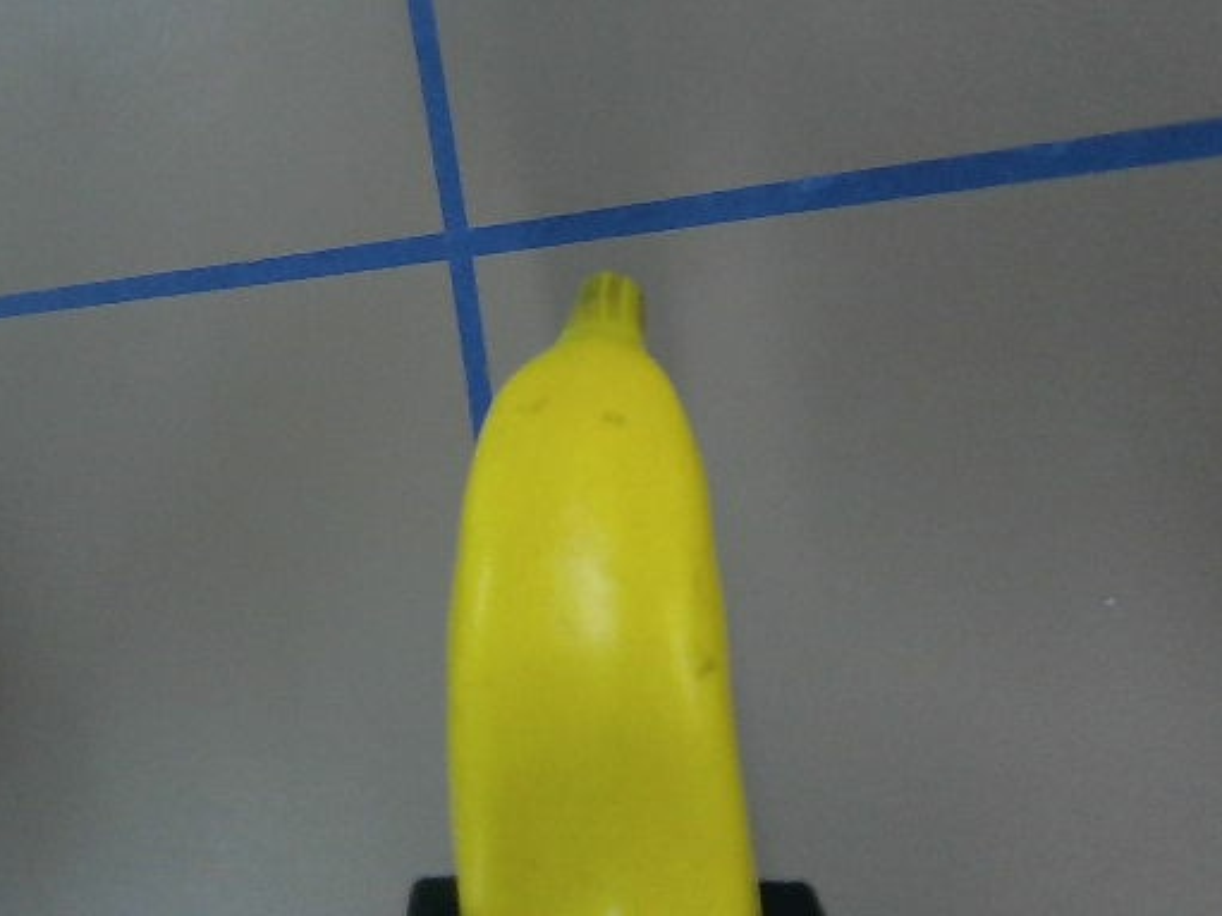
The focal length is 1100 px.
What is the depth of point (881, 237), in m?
0.327
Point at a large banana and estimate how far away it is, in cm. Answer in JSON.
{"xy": [599, 795], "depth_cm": 12.7}
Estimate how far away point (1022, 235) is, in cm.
31.0
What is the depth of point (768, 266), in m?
0.344
